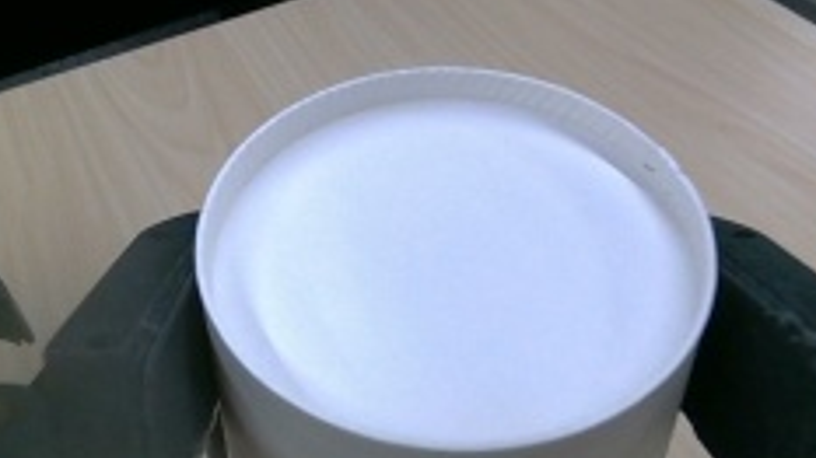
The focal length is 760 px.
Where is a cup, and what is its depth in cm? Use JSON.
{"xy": [457, 270], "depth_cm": 8.1}
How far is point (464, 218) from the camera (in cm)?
8.6
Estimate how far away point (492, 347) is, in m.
0.075
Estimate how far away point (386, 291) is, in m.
0.080
